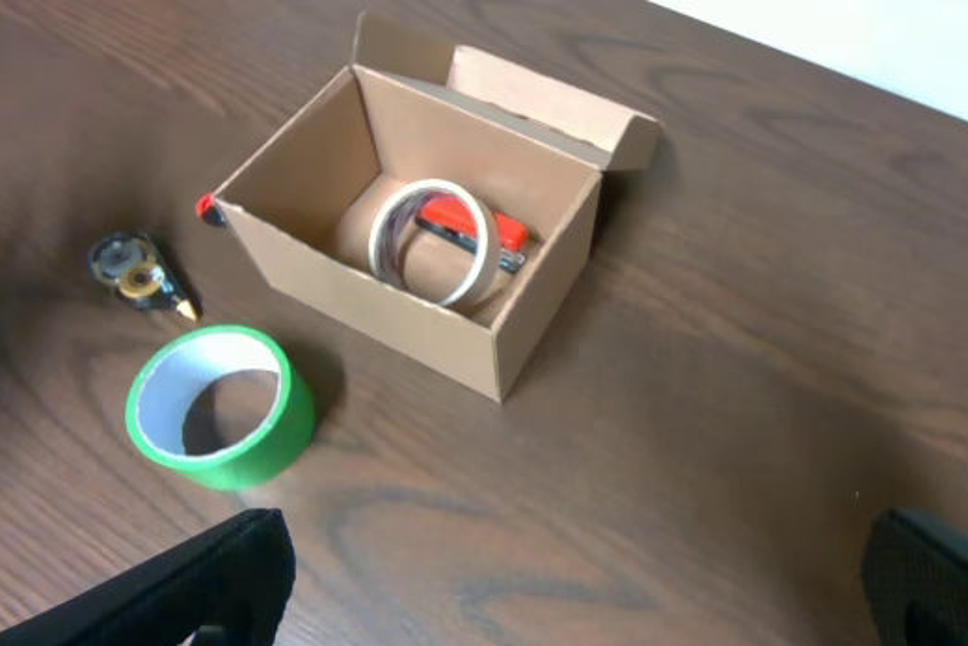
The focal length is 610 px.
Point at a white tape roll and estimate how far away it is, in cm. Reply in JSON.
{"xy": [406, 201], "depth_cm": 41.7}
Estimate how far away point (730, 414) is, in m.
0.412
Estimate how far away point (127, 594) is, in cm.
6.5
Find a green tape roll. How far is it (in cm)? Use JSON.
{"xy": [213, 352], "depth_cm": 37.4}
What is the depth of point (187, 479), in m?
0.367
